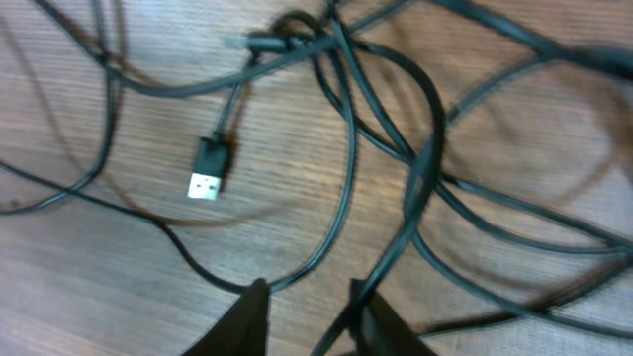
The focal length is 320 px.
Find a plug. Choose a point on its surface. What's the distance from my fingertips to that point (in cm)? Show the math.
Where the fingertips would meet: at (312, 295), depth ≈ 9.5 cm
Plug: at (212, 156), depth ≈ 14.6 cm
Ahead = object depth − fingertip depth = 14.6 − 9.5 = 5.1 cm
Right of the fingertips ≈ -4.6 cm
Down from the fingertips ≈ -4.4 cm
Distance = √(ahead² + right² + down²) = √(5.1² + (-4.6)² + (-4.4)²) = 8.2 cm
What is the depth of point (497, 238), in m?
0.128
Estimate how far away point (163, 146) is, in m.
0.158
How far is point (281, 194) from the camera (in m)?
0.147
